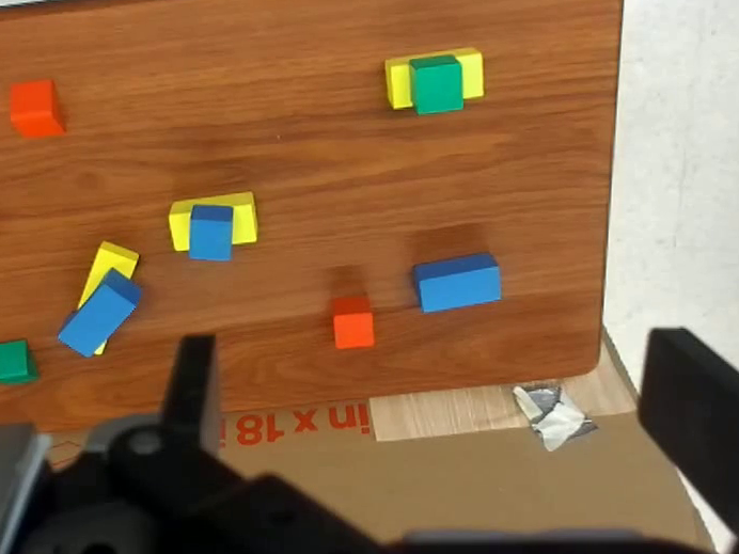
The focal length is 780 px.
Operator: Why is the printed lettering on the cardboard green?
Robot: The lettering on the cardboard is actually red, not green.
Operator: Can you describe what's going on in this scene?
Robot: Colourful blocks in red, yellow, blue and green are spread over a brown wood-grain surface, and some of them are stacked on yellow ones. Dark, blurry gripper parts reach in from the bottom and right edges. Below the wooden surface there is brown cardboard with printed lettering and a crumpled silvery piece of what looks like tape, and a pale surface shows on the right.
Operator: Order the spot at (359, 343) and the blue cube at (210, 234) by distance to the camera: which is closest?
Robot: The blue cube at (210, 234).
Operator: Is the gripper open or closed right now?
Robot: The gripper looks open, with its dark fingers spread wide apart.
